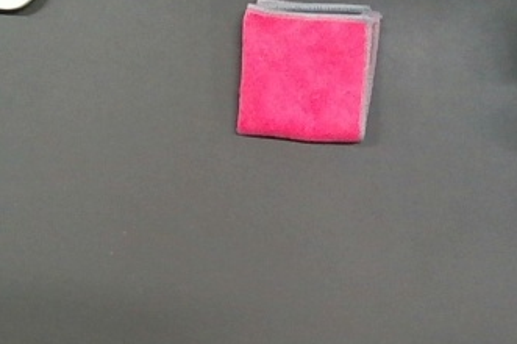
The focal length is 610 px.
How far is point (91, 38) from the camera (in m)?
0.583
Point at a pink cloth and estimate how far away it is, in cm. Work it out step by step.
Location: (308, 55)
Edge pixels: (302, 139), (312, 5)
Size in the image = √((312 - 302)² + (139 - 5)²) = 134 px
Physical size ≈ 12.1 cm
Depth = focal length × physical size / size in the image = 610 × 12.1 / 134 = 55.1 cm
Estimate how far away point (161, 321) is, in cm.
63.2
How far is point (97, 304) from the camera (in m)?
0.636
